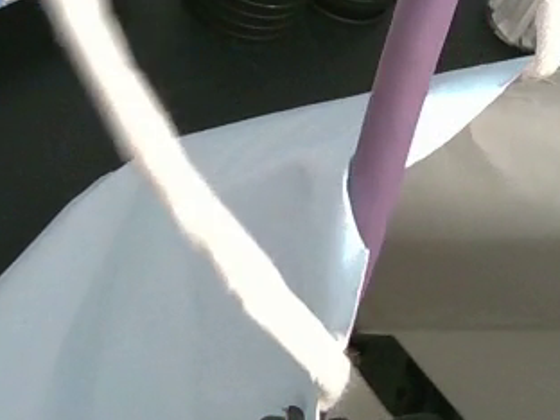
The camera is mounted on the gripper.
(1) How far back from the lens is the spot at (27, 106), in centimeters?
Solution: 41.7 centimeters, roughly.
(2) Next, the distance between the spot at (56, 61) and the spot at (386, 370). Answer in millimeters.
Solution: 319 millimeters
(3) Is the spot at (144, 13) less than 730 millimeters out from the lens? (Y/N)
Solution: Y
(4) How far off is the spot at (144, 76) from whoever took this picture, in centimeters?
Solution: Depth: 45.7 centimeters.
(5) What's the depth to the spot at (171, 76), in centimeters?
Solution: Maybe 46.4 centimeters.
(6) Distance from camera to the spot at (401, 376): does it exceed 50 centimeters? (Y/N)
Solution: N
